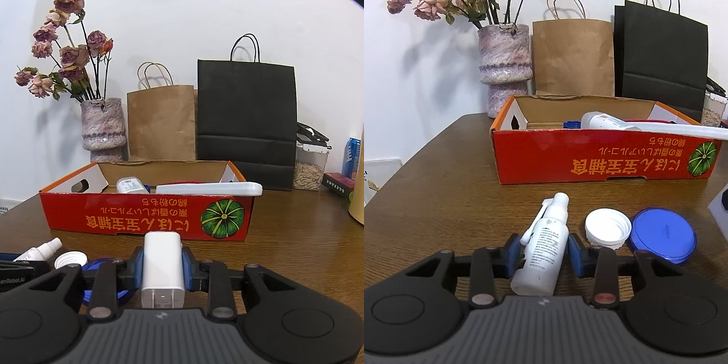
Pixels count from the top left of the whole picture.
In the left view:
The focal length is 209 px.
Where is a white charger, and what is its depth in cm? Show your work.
Location: (163, 270)
Edge pixels: (142, 269), (183, 269)
Apparent span = 183 - 142 = 41 px
Physical span ≈ 2.1 cm
Distance = focal length * physical span / apparent span = 209 * 2.1 / 41 = 10.7 cm
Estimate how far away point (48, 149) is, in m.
0.75
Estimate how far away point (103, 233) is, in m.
0.31
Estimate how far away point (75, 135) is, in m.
0.70
